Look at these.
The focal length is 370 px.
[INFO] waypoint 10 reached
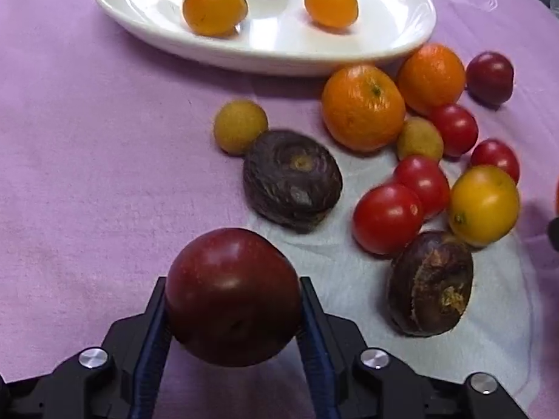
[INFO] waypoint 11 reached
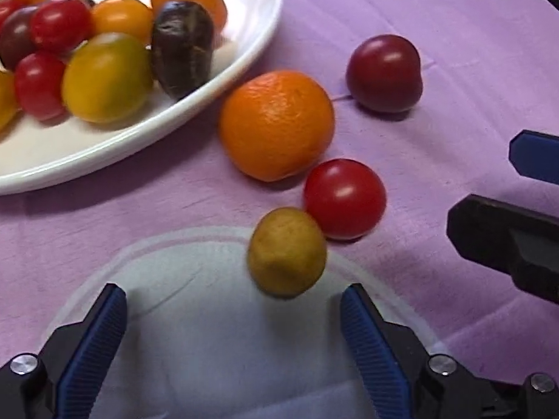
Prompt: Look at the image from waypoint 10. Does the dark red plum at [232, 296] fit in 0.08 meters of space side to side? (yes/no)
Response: yes

